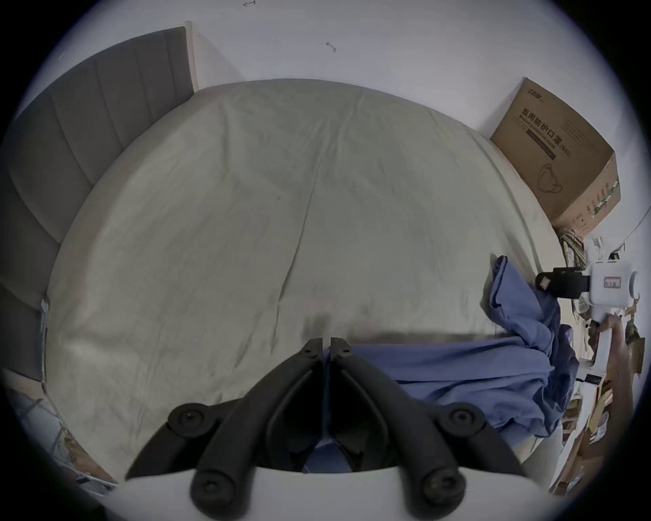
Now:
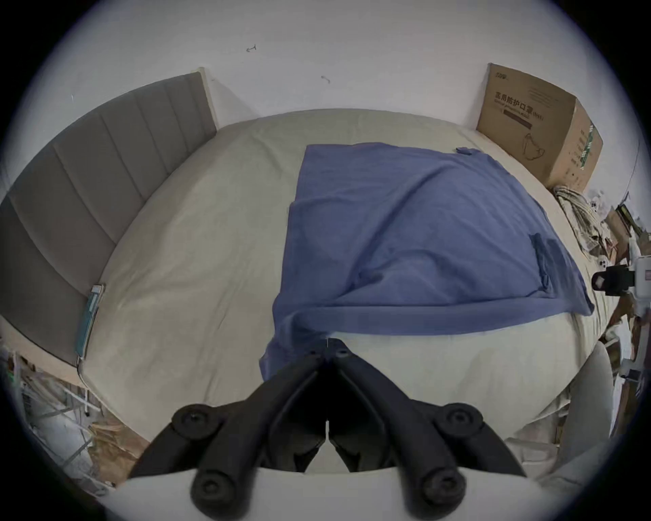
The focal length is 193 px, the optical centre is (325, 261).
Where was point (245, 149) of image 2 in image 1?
[204, 124]
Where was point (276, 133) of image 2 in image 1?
[249, 104]
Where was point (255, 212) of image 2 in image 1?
[174, 244]
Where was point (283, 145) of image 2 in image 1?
[249, 123]
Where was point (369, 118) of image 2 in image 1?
[372, 100]
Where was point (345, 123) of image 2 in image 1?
[340, 102]
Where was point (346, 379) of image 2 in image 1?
on the gripper
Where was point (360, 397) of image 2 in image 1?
on the gripper
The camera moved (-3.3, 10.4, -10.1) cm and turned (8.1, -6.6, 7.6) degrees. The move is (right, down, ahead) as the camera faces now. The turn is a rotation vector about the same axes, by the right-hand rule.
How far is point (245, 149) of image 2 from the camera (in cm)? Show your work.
In image 1: (204, 124)
Lens distortion: too large to triangulate
Depth by eye ≈ 47.0 cm
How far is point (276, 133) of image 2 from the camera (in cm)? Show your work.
In image 1: (249, 104)
Lens distortion: too large to triangulate
Depth by eye ≈ 53.9 cm
